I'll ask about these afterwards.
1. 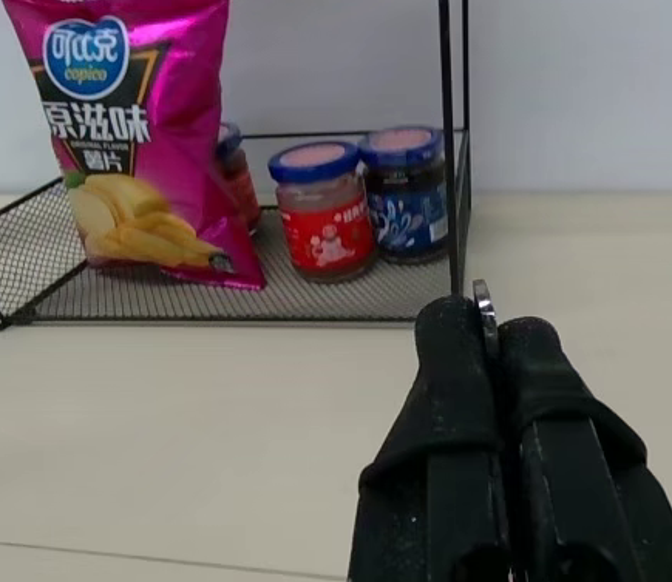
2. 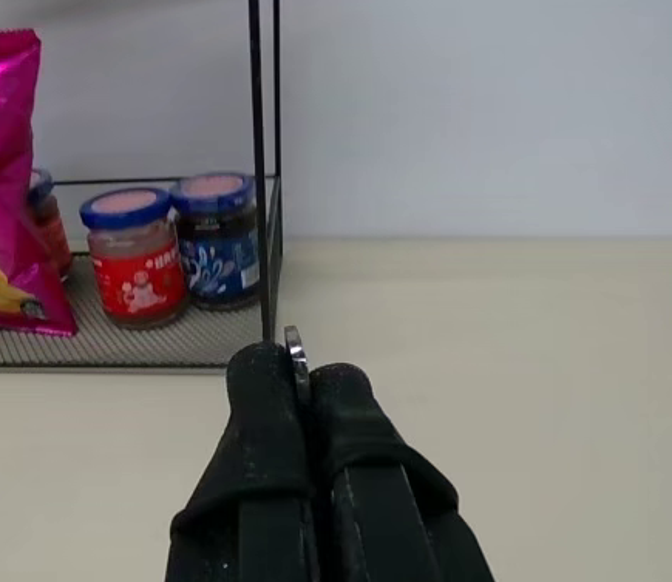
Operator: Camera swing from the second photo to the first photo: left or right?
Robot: left
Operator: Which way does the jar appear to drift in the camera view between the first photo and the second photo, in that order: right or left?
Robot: left
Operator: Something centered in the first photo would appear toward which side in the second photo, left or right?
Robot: left
